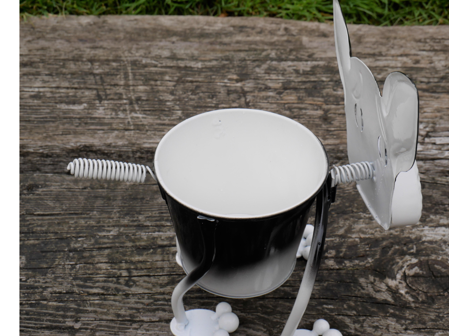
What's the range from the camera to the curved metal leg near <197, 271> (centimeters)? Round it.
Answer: 53cm
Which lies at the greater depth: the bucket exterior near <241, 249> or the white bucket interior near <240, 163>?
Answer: The white bucket interior
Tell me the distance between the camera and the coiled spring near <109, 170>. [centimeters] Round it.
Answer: 53cm
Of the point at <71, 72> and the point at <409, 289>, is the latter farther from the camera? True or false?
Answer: False
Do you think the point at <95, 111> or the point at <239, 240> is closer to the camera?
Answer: The point at <239, 240>
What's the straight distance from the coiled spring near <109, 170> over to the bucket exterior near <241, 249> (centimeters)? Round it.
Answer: 13cm
